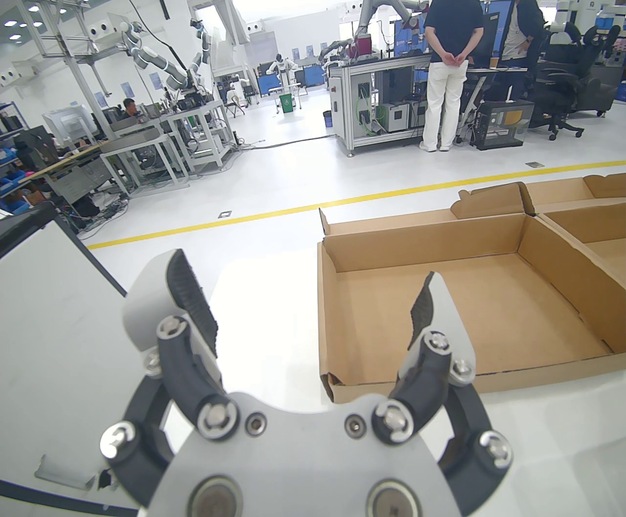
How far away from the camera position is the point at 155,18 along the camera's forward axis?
398.2 centimetres

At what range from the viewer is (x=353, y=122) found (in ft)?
8.74

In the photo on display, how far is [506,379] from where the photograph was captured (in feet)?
0.68

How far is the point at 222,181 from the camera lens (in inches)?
118.81

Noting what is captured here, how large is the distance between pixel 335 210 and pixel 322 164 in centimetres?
107.6

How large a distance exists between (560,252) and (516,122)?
10.747ft

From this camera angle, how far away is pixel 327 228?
40.6cm

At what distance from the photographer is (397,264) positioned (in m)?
0.39

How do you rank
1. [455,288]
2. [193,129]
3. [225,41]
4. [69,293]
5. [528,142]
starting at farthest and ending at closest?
[225,41], [193,129], [528,142], [69,293], [455,288]

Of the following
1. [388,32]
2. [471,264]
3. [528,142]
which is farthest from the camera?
[388,32]

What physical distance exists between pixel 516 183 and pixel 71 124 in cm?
453.6

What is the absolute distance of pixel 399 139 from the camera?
9.866 feet

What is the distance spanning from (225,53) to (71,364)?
695.1cm

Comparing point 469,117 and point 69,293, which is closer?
point 69,293

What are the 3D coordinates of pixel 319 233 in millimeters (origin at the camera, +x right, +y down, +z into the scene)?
(111, -222, 1826)

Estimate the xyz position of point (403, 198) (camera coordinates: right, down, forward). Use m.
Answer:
(0.846, -0.548, 1.994)

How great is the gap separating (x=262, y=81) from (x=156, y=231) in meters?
5.51

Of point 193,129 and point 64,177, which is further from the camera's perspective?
point 193,129

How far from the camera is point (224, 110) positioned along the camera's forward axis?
146.18 inches

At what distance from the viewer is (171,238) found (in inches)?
86.16

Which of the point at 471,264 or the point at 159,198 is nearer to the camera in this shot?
the point at 471,264

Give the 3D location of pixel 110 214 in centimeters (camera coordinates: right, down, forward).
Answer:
(-257.9, -63.0, 297.5)

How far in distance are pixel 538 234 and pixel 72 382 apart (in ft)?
2.51
